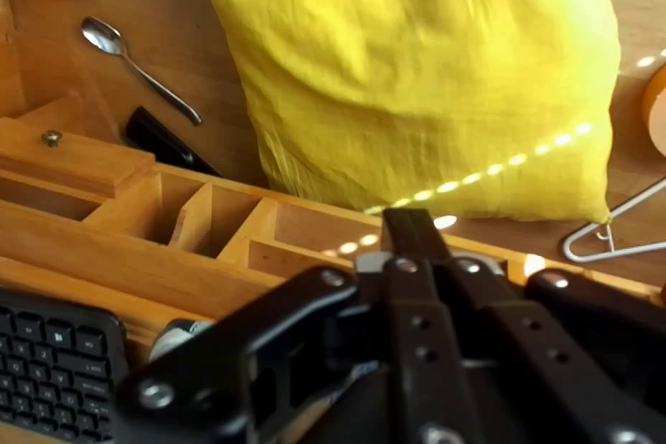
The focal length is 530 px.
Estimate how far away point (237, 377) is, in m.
0.09
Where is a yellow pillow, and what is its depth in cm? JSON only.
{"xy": [423, 37], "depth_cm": 50.0}
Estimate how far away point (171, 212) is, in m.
0.64
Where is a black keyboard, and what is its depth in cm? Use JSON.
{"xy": [6, 354], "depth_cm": 38.2}
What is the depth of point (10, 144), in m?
0.59
